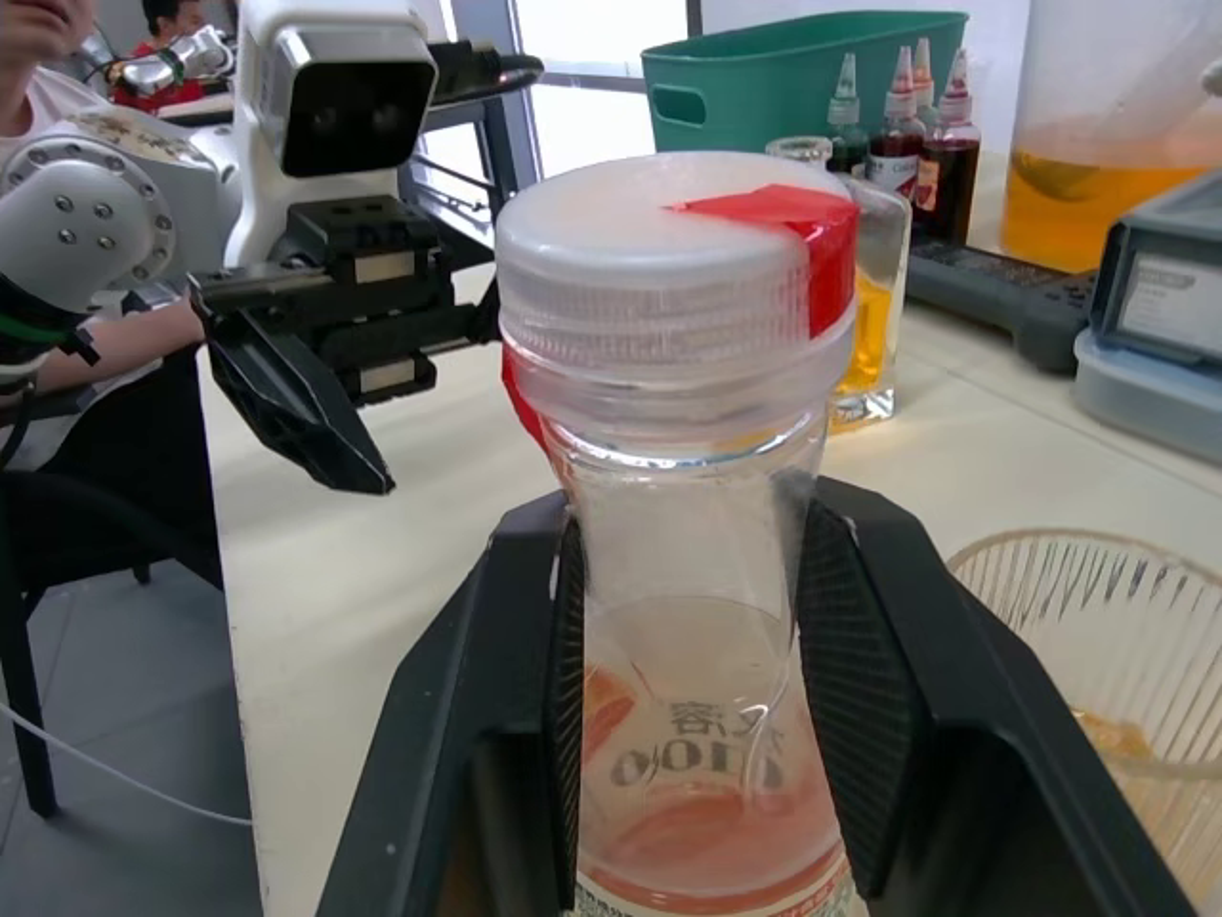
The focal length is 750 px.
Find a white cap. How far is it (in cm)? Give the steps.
Location: (625, 291)
Edges: (500, 299), (807, 282)
Size in the image = √((807 - 500)² + (299 - 282)²) = 307 px
Real size ≈ 2.9 cm
Distance = focal length × real size / size in the image = 750 × 2.9 / 307 = 7.1 cm
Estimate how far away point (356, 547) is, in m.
0.350
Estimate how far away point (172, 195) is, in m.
0.262
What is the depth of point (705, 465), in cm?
7.5
